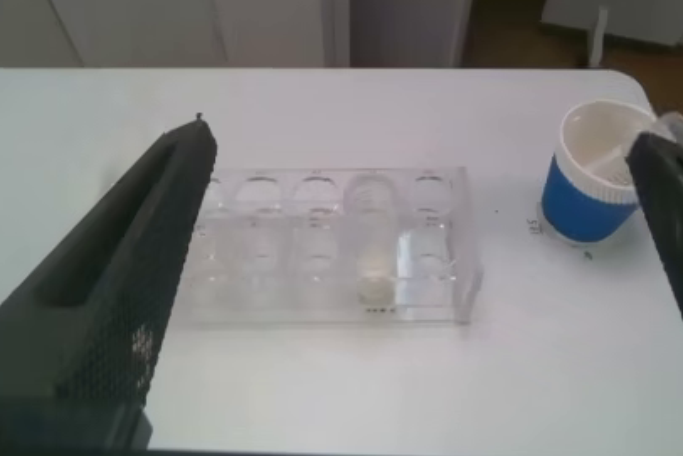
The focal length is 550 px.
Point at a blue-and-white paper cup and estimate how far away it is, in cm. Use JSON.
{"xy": [587, 202], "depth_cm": 35.8}
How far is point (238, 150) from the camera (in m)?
0.452
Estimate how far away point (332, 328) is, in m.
0.364
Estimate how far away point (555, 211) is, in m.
0.392
